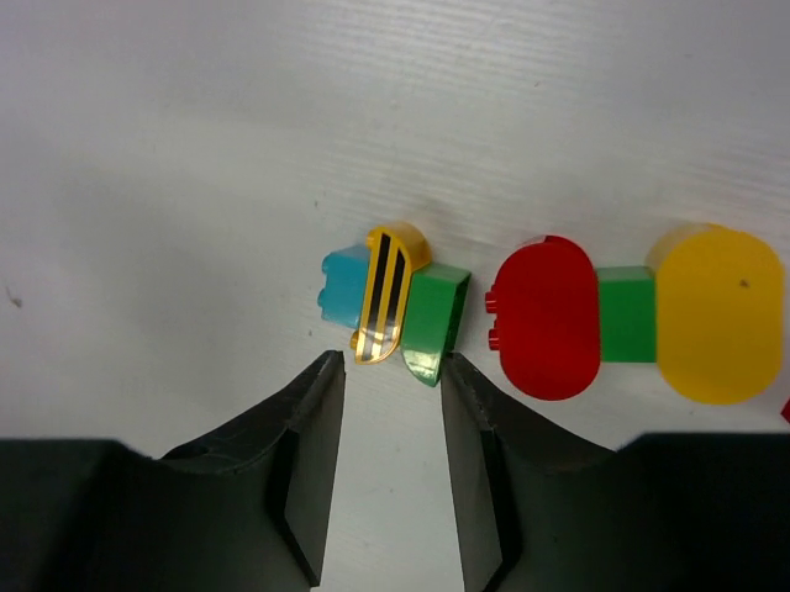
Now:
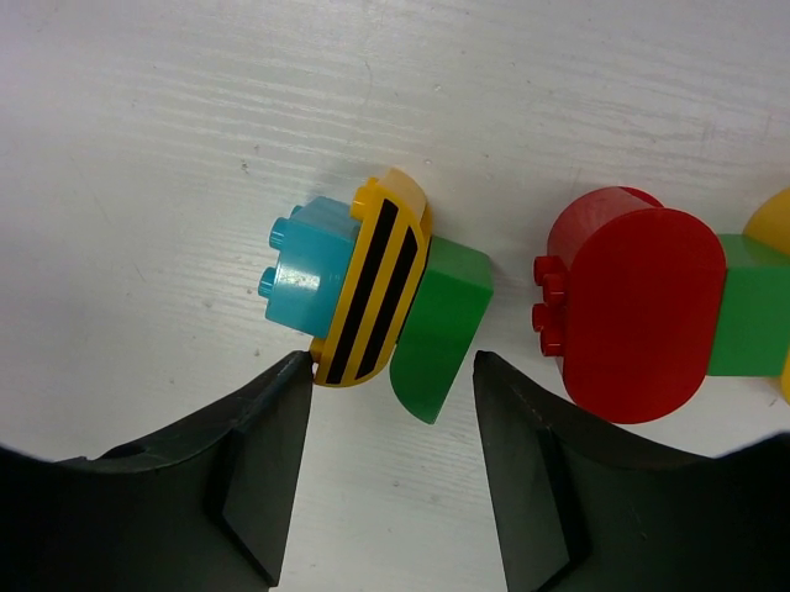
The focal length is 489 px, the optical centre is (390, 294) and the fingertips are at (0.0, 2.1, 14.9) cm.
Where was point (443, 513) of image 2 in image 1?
[429, 480]
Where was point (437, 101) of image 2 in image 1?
[435, 168]
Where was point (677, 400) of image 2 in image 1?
[584, 381]
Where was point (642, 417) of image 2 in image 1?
[561, 395]
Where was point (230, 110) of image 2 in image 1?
[310, 169]
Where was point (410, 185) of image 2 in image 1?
[406, 224]
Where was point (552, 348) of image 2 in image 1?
[493, 344]
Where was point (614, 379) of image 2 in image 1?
[535, 365]
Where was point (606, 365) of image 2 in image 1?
[528, 355]
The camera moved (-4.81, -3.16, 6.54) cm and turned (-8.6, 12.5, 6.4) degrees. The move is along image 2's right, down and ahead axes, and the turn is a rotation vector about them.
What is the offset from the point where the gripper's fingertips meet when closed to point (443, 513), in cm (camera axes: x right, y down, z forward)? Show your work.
Same point in image 1: (429, 480)
Lens distortion: small
Without the rotation = (429, 480) rotated by (8.6, -12.5, -6.4) degrees = (338, 401)
Parallax in y = 401 - 513 = -112 px
Pixels from centre = 401 - 294 = 107 px
Depth = (focal length * move down - pixels from centre * move ahead) / parallax = (489 * (-3.16) - 107 * 6.54) / (-112) = (-1545.24 - 699.78) / (-112) = -2245.02 / (-112) = 20.0 cm
Right of the camera = (x - centre x) * depth / focal length = (443 - 390) * 20.0 / 489 = 2.2 cm
Down from the camera = (y - centre y) * depth / focal length = (513 - 294) * 20.0 / 489 = 9.0 cm
From the fingertips = (right, down, depth) - fingertips = (2.2, 9.0, 20.0) - (0.0, 2.1, 14.9) = (2.2, 6.9, 5.1) cm
If I closed now, would that point be between the fingertips? no
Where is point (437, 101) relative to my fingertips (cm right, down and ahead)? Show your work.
Same point in image 1: (435, 168)
Lens distortion: small
Without the rotation = (435, 168) rotated by (8.6, -12.5, -6.4) degrees = (308, 86)
Parallax in x = 308 - 437 = -129 px
Pixels from centre = 308 - 390 = -82 px
Depth = (focal length * move right - pixels from centre * move ahead) / parallax = (489 * (-4.81) - (-82) * 6.54) / (-129) = (-2352.09 - (-536.28)) / (-129) = -1815.81 / (-129) = 14.1 cm
Right of the camera = (x - centre x) * depth / focal length = (437 - 390) * 14.1 / 489 = 1.4 cm
Down from the camera = (y - centre y) * depth / focal length = (101 - 294) * 14.1 / 489 = -5.6 cm
From the fingertips = (right, down, depth) - fingertips = (1.4, -5.6, 14.1) - (0.0, 2.1, 14.9) = (1.4, -7.7, -0.8) cm
If I closed now, would that point be between the fingertips? no
